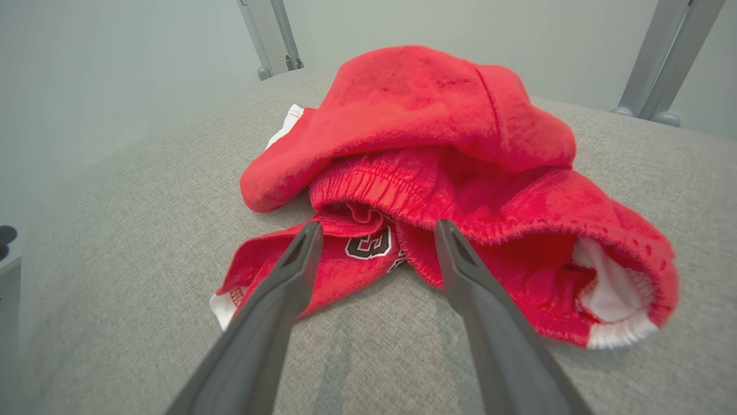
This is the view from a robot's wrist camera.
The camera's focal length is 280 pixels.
Of the spot at pixel (429, 392) and the spot at pixel (206, 151), which lies nearer to the camera?
spot at pixel (429, 392)

Measure the straight-line distance from the garment located at (426, 155) to the spot at pixel (372, 117). (in cm) Digits only.
3.1

Estimate, in the real 3D scene, the distance from the spot at pixel (429, 392) to the spot at pixel (611, 333). (in cm) Digits only.
7.1

Camera distance of the garment located at (426, 155)? (in cm) Digits only.
13.0

What is the distance between the camera and the spot at pixel (410, 112)? (in cm) Digits only.
12.6

how far apart the spot at pixel (610, 305) and the spot at pixel (410, 112)
(in cm) Digits only.
10.9

